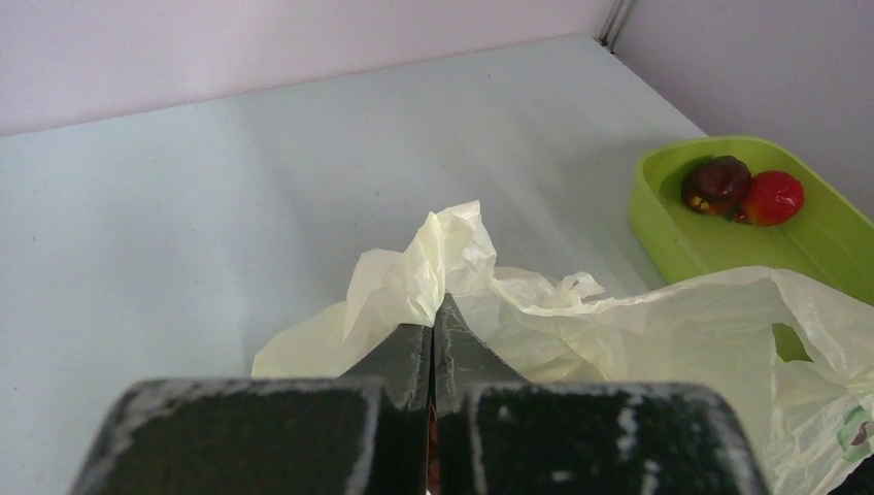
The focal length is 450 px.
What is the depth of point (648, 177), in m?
0.59
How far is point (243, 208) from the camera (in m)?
0.52
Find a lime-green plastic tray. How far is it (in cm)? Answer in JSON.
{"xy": [820, 244], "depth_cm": 59.1}
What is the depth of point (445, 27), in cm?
73.0
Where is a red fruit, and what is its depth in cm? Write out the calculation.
Position in the image: (772, 203)
Endpoints: (765, 225), (783, 172)
Span in pixels = √((783 − 765)² + (225 − 172)²) = 56 px
True span ≈ 7.3 cm
Distance from the camera = focal length × true span / span in pixels = 450 × 7.3 / 56 = 58.7 cm
